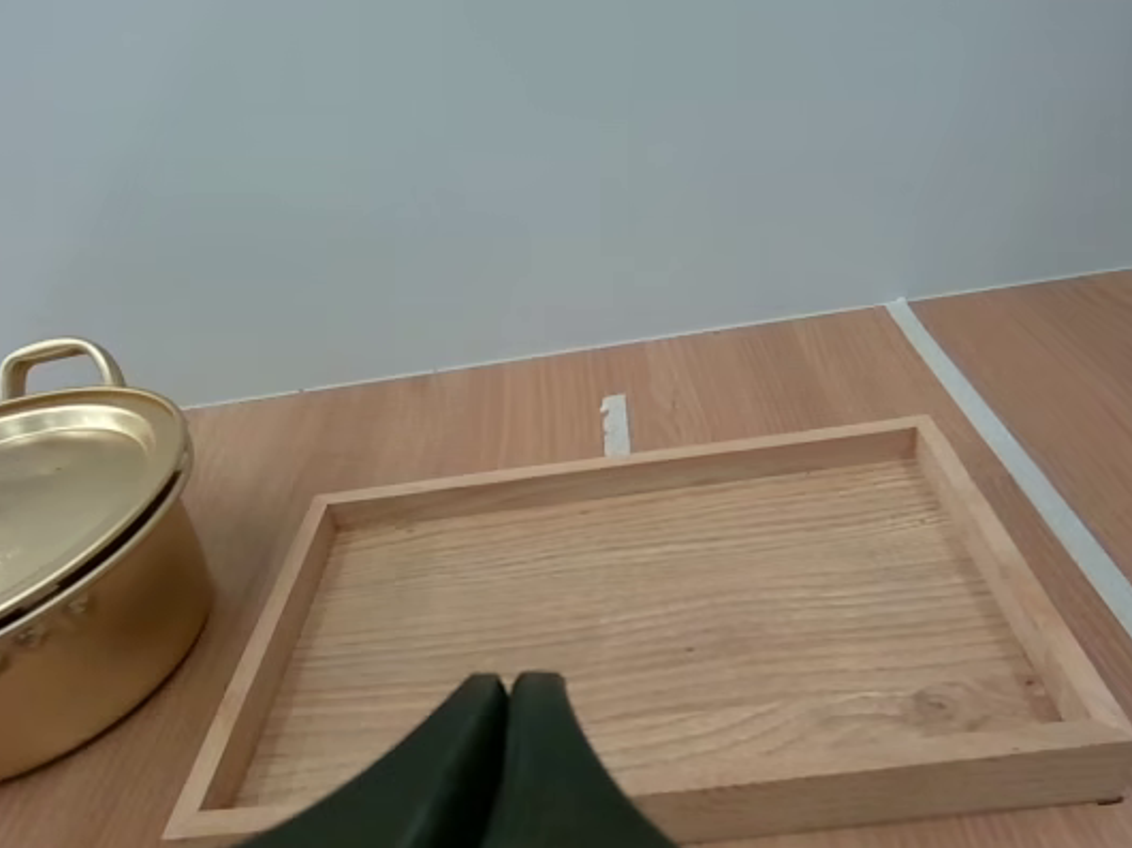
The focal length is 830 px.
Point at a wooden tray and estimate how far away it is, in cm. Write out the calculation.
Location: (802, 635)
Opposite edges: (230, 688), (1052, 604)
Size in the image = sqrt((1052 - 230)^2 + (688 - 604)^2) = 826 px
Actual size ≈ 25.9 cm
Depth = focal length * actual size / size in the image = 830 * 25.9 / 826 = 26.0 cm
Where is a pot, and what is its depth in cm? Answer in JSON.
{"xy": [60, 571], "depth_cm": 24.9}
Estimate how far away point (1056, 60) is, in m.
0.394
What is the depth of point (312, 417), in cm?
46.7
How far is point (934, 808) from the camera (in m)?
0.220
